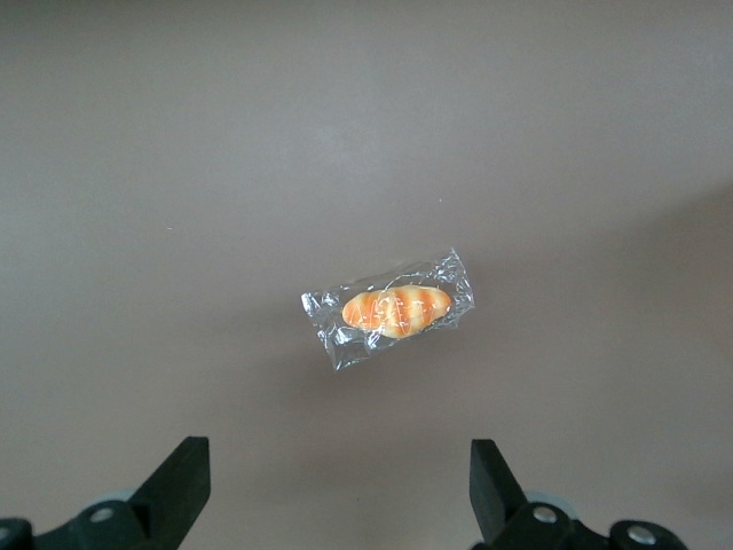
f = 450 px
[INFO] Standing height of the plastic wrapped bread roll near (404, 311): 4.2 cm
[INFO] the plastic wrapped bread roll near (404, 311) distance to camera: 53.0 cm
